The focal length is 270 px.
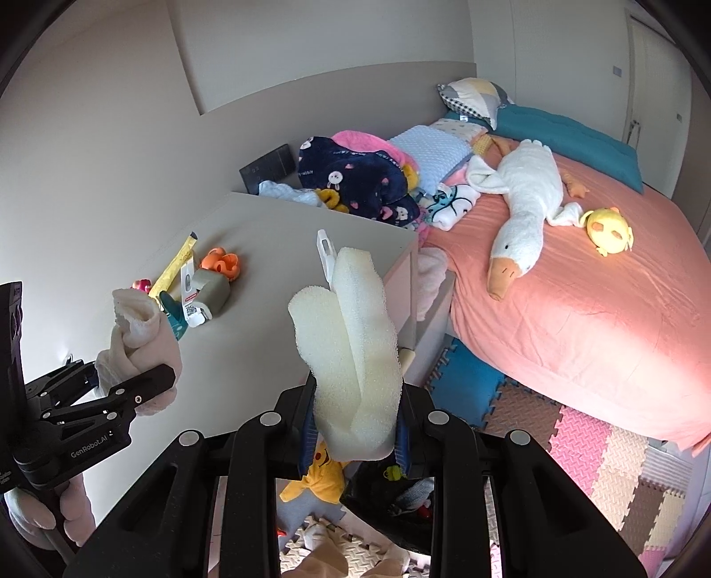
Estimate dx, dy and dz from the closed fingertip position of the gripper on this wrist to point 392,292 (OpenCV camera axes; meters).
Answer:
(0.050, -0.045, 0.245)

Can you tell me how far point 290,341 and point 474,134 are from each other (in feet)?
4.67

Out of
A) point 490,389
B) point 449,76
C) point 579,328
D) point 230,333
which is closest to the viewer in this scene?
point 230,333

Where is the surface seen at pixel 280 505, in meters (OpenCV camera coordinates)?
(-0.267, 0.734, 0.737)

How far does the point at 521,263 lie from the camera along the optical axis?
0.60 m

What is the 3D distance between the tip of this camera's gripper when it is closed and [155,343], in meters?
0.13

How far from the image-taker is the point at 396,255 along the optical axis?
13.75 inches

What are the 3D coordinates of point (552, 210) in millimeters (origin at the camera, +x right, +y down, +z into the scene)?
(667, -302, 714)

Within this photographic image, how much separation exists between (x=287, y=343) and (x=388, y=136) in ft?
3.65

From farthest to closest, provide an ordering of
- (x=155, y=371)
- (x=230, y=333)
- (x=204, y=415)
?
(x=230, y=333) > (x=204, y=415) > (x=155, y=371)

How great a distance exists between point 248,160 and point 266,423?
71.0cm

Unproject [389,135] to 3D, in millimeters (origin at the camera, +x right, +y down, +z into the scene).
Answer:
(152, -733, 1063)

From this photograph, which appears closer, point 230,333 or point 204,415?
point 204,415

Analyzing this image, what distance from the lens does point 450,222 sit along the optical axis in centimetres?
75.7

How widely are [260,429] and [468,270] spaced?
29.15 inches

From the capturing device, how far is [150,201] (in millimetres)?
438

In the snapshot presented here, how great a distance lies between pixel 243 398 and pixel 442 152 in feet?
3.15

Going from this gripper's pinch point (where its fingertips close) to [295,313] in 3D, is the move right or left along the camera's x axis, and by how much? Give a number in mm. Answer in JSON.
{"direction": "left", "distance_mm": 25}

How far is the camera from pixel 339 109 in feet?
2.51

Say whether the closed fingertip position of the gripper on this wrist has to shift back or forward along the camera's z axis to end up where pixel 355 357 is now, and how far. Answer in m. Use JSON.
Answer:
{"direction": "back", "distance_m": 0.036}

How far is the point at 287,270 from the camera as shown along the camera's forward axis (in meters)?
0.36

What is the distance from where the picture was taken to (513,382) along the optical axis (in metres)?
0.90

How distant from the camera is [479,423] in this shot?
2.758 ft

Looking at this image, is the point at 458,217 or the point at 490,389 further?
the point at 490,389

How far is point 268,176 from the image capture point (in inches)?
26.44

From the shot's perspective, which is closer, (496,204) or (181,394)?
(181,394)

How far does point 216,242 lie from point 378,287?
17.70 inches
